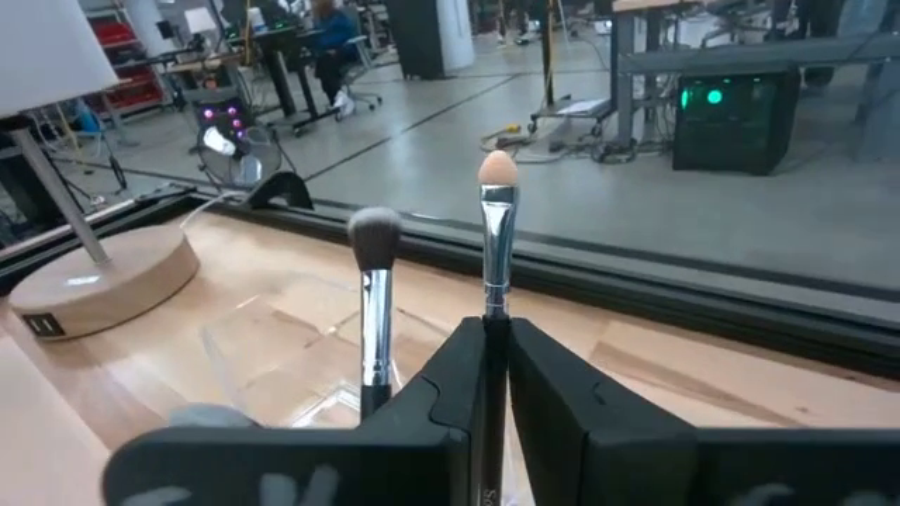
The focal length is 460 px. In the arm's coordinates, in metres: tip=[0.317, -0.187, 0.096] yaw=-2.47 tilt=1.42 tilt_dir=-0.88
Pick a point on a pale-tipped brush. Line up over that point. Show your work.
Pale-tipped brush: pixel (495, 241)
Where the gripper would land: (494, 332)
Offset right in the image ≈ 0.003 m
Offset up in the image ≈ 0.007 m
Image right, in the arm's axes = (cos(yaw), sin(yaw)) = (cos(-2.47), sin(-2.47)) = (-0.783, -0.622)
Image up, in the arm's axes = (-sin(yaw), cos(yaw)) = (0.622, -0.783)
Move = offset right * image right + offset up * image up = 0.003 * (-0.783, -0.622) + 0.007 * (0.622, -0.783) = (0.002, -0.007) m
Target = tip + move = (0.317, -0.187) + (0.002, -0.007) = (0.319, -0.194) m
Length of the move = sqrt(0.002^2 + (-0.007)^2) = 0.007 m
Lined up to begin with (within 0.02 m)? 0.007 < 0.02, so yes
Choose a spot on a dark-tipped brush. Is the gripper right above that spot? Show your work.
Dark-tipped brush: pixel (374, 287)
Where the gripper would land: (494, 332)
Offset right in the image ≈ -0.044 m
Offset up in the image ≈ 0.063 m
Image right, in the arm's axes = (cos(yaw), sin(yaw)) = (cos(-2.47), sin(-2.47)) = (-0.783, -0.622)
Image up, in the arm's axes = (-sin(yaw), cos(yaw)) = (0.622, -0.783)
Move = offset right * image right + offset up * image up = -0.044 * (-0.783, -0.622) + 0.063 * (0.622, -0.783) = (0.074, -0.022) m
Target = tip + move = (0.317, -0.187) + (0.074, -0.022) = (0.391, -0.209) m
Length of the move = sqrt(0.074^2 + (-0.022)^2) = 0.077 m
Lined up (within 0.02 m)? 0.077 >= 0.02, so no
